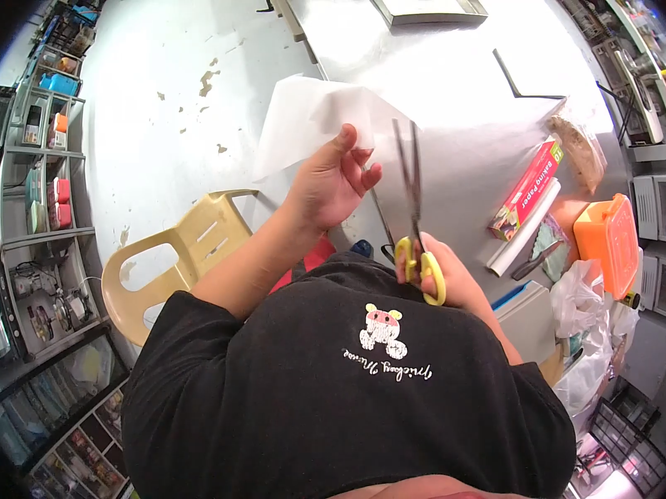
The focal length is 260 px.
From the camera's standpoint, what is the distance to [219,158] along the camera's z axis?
1.344 meters

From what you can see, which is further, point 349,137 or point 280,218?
point 280,218

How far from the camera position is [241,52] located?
127.5cm

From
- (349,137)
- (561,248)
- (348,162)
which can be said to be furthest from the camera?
(561,248)

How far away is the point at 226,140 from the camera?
1.319 m

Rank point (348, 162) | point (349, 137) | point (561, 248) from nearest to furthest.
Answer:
point (349, 137) → point (348, 162) → point (561, 248)

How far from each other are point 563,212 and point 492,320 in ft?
1.677

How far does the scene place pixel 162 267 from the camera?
4.844 ft

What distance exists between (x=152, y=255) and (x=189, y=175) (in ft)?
1.957

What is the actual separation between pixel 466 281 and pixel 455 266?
0.087ft

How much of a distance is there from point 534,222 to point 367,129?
0.502 metres

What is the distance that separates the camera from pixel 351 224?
4.288ft

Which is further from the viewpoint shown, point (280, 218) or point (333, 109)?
point (280, 218)

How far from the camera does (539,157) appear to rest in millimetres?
451

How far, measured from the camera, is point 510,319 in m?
0.433

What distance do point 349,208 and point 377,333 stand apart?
0.131 metres

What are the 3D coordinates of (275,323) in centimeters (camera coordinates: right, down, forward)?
(-4.4, 5.6, 18.7)

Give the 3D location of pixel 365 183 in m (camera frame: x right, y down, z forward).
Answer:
(0.035, -0.071, 0.269)

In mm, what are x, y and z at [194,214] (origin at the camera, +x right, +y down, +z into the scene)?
(-556, -143, 909)

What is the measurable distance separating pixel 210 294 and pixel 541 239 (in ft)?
2.303

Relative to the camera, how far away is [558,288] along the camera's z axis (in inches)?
18.22

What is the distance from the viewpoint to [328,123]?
9.01 inches
